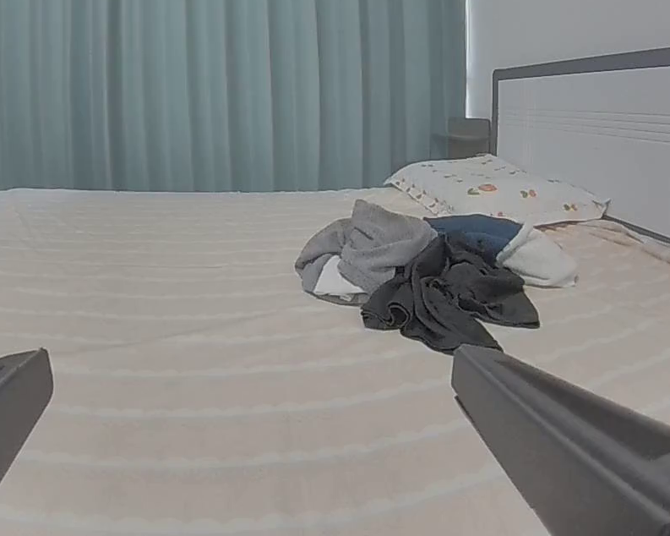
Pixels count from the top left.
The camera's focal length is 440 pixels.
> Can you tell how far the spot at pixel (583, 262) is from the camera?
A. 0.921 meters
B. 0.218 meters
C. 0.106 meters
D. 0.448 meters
A.
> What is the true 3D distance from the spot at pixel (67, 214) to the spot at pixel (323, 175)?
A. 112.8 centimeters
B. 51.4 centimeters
A.
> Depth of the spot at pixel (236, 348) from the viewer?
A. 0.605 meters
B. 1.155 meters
A.
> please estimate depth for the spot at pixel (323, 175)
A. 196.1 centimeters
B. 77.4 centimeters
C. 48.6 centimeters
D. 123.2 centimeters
A.
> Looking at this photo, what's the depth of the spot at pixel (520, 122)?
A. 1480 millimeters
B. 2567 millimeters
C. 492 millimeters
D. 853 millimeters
A.
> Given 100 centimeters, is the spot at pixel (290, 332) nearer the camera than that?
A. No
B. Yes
B.
